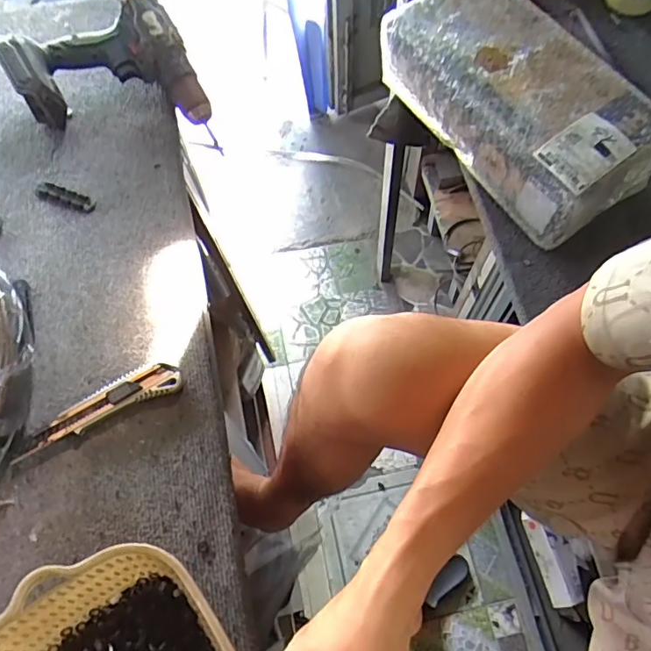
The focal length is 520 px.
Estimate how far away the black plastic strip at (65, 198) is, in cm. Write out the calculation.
Edge pixels: (36, 188), (95, 207)
True size ≈ 7.3 cm
Size in pixels = √((95 - 36)² + (207 - 188)²) = 62 px
Distance = focal length · true size / size in pixels = 520 · 7.3 / 62 = 61.2 cm
